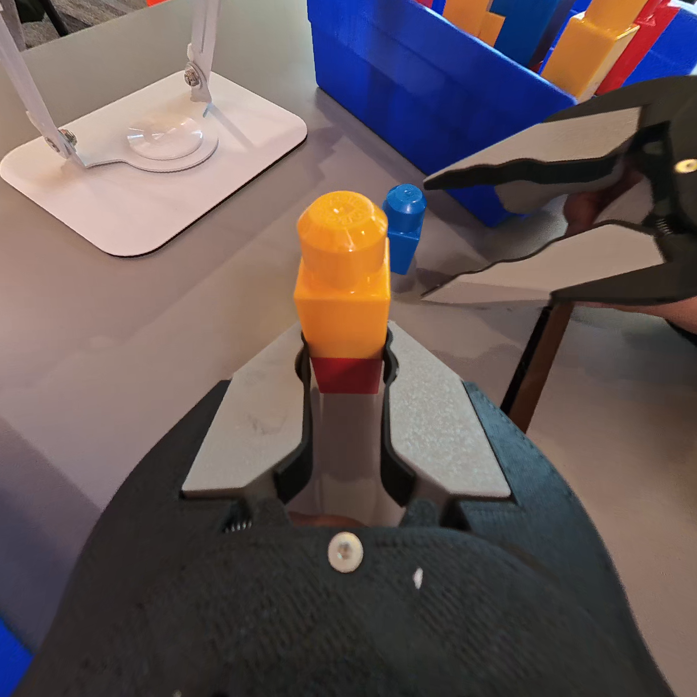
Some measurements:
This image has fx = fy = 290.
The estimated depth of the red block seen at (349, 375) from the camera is 13.6 cm.
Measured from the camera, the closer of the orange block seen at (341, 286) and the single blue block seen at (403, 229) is the orange block.
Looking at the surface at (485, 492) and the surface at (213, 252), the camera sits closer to the surface at (485, 492).
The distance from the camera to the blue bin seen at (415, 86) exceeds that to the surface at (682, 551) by 7.0 cm.
